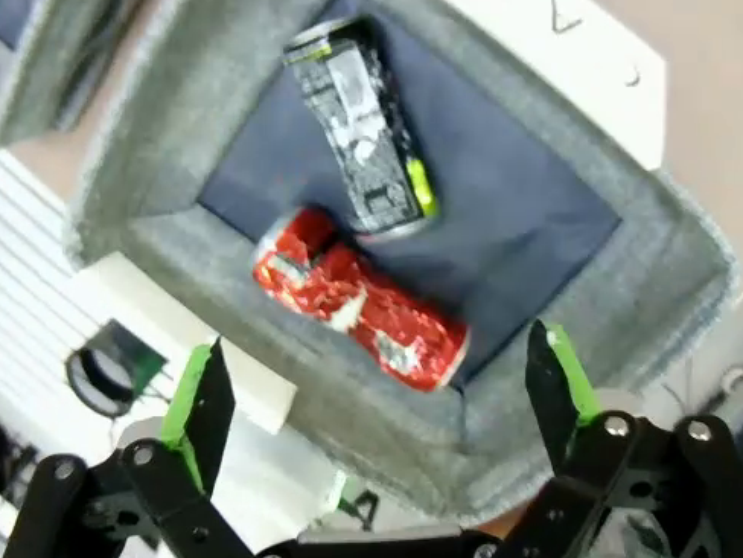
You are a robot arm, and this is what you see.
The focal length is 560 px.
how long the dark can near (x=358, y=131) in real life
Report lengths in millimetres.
close to 114 millimetres

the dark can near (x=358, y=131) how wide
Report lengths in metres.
roughly 0.041 metres

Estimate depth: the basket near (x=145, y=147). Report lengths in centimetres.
Roughly 29.7 centimetres from the viewpoint.

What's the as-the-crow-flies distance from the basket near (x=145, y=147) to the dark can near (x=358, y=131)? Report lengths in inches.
Straight line: 4.8 inches.

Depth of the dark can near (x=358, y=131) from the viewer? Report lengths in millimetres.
Approximately 277 millimetres.

